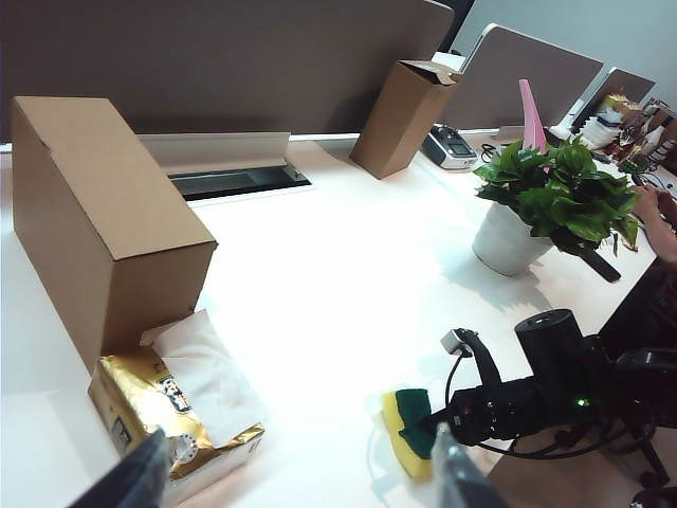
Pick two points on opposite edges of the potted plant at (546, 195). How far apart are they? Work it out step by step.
True span ≈ 20.2 cm
Edge pixels: (535, 148), (560, 249)
Span in pixels = √((560 − 535)² + (249 − 148)²) = 104 px
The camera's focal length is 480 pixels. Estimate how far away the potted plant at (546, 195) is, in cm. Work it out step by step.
Distance from the camera = focal length × true span ÷ span in pixels = 480 × 20.2 ÷ 104 = 93.2 cm
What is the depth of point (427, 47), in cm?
111.9
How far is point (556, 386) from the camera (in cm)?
49.6
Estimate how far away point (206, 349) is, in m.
0.480
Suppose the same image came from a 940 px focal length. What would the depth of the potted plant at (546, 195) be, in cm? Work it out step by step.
Distance from the camera = focal length × true span ÷ span in pixels = 940 × 20.2 ÷ 104 = 182.6 cm
